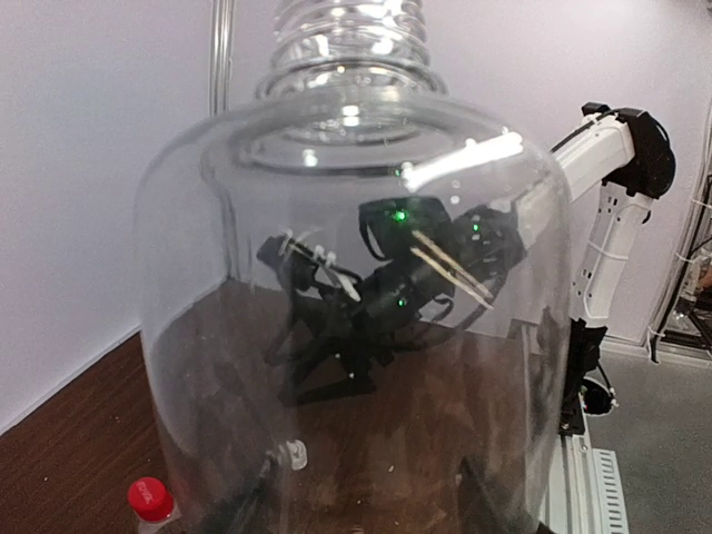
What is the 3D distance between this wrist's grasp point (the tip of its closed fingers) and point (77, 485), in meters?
0.468

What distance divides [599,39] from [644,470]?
69.4cm

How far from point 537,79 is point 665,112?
0.252 m

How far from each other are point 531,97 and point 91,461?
2.873ft

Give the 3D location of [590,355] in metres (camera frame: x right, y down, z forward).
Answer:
(0.315, 0.109, 0.456)

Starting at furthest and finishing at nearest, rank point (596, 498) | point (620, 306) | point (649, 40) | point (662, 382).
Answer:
point (620, 306)
point (662, 382)
point (649, 40)
point (596, 498)

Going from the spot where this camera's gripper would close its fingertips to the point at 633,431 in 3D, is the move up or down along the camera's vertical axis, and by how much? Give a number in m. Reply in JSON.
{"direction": "down", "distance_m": 0.186}

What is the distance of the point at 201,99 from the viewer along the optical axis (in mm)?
707

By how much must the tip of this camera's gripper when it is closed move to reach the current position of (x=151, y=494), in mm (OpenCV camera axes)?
(-147, 95, 105)

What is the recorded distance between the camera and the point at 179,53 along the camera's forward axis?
60.5 cm

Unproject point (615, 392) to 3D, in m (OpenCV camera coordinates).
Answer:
(0.434, 0.198, 0.532)

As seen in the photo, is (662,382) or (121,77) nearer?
(121,77)

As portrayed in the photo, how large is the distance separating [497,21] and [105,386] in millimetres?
900

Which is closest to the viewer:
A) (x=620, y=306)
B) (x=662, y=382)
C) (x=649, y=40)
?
(x=649, y=40)

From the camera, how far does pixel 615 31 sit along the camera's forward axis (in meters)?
0.458

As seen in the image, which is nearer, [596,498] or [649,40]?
[596,498]

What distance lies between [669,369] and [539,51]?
0.666 m

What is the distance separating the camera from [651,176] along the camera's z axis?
1.109 ft

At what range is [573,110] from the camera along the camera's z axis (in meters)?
0.546

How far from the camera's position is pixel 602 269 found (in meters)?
0.416

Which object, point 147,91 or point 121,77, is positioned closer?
point 121,77

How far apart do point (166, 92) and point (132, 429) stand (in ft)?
1.988

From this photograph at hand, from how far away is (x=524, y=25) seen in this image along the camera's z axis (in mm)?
514

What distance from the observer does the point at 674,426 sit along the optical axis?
44.2 cm

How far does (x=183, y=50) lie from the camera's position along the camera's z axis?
608mm

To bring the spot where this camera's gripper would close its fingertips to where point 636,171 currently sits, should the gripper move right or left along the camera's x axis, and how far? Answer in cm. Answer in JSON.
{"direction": "right", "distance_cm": 31.6}

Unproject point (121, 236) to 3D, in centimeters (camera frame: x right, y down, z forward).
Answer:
(-44.6, -7.6, 58.4)
